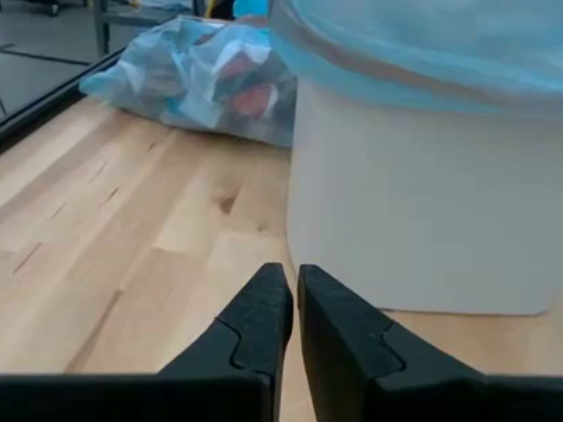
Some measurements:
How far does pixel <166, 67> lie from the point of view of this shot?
about 17.8 inches

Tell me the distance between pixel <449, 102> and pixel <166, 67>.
about 13.1 inches

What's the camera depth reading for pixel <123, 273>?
about 12.0 inches

